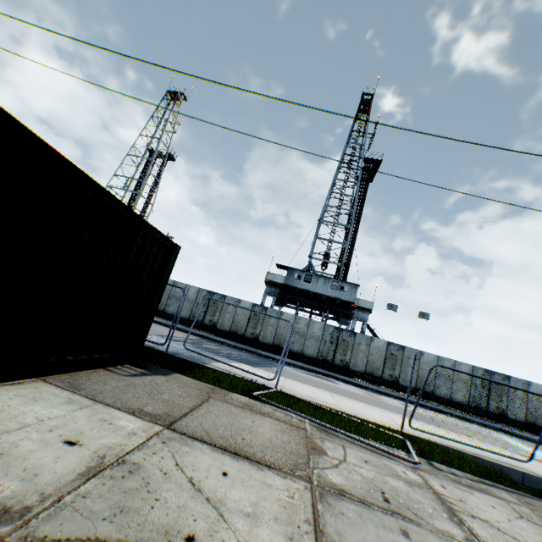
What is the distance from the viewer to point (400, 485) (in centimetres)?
402

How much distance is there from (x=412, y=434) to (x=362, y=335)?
13.9 m

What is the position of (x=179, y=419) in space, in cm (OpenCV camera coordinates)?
(-136, 220, 401)

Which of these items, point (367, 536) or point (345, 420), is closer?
point (367, 536)

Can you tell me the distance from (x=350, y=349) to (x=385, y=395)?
4313 mm

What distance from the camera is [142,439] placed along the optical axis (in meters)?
3.18

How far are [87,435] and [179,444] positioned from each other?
3.31 feet

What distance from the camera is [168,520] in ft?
6.92

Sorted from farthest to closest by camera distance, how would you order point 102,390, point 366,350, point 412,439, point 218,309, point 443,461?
1. point 218,309
2. point 366,350
3. point 412,439
4. point 443,461
5. point 102,390

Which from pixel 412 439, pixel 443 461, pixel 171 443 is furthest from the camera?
pixel 412 439

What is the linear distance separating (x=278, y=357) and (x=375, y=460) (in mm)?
14743

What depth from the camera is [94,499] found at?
6.89 ft

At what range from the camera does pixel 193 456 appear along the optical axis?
3137 mm

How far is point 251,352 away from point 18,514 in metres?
17.5

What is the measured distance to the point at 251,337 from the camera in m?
22.0

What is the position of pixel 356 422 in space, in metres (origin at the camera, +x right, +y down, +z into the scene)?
(2.18, 3.88, 6.95)

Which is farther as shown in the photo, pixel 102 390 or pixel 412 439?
pixel 412 439

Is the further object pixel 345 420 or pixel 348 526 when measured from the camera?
pixel 345 420

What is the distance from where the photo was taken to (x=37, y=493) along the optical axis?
2002mm

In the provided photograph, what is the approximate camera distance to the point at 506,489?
17.4 ft

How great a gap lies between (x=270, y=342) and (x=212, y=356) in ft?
37.0

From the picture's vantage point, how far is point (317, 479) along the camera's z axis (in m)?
3.45

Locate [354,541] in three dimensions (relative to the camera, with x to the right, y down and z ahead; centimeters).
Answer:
(77, 250, 250)
